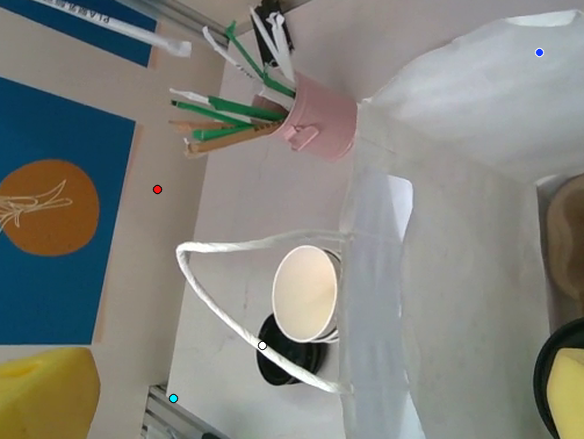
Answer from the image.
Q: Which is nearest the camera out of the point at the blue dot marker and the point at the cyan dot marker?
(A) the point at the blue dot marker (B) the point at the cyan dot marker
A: (A)
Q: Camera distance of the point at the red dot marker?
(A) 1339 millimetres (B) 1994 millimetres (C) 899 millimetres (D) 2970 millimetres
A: (C)
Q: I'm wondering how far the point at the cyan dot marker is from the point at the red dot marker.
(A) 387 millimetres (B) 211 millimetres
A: (A)
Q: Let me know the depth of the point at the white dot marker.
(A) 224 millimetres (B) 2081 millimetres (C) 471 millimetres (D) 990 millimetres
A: (A)
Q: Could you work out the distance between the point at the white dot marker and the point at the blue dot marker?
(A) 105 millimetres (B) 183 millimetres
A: (B)
